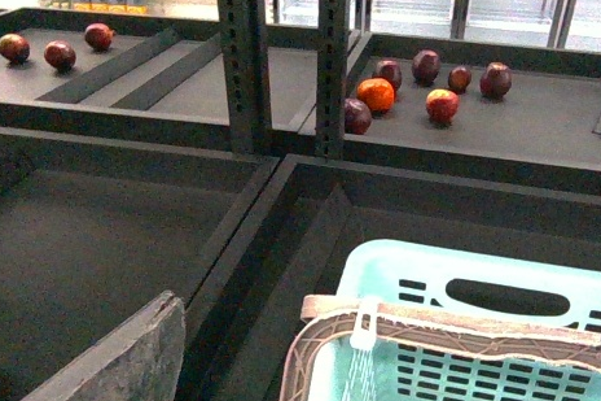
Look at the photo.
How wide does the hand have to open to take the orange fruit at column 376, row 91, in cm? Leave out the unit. 9.0
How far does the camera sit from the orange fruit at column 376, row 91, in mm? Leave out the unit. 1226
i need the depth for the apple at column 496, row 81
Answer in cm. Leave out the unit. 133.3
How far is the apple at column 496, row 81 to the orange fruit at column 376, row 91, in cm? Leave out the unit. 33.9
